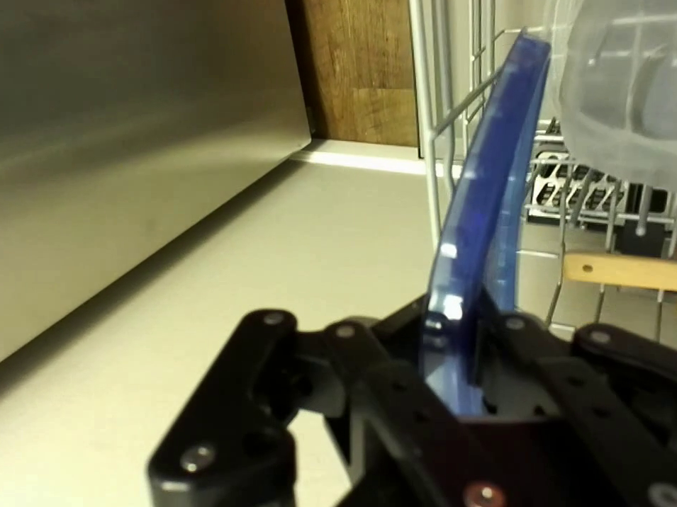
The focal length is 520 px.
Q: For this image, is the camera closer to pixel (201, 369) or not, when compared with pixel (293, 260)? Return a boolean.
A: True
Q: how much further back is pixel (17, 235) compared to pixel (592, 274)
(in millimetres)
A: 187 millimeters more distance.
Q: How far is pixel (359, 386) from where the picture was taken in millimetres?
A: 102 millimeters.
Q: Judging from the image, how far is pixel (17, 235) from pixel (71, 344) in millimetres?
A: approx 162 millimeters
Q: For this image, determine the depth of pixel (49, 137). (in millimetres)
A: 584 millimeters from the camera.
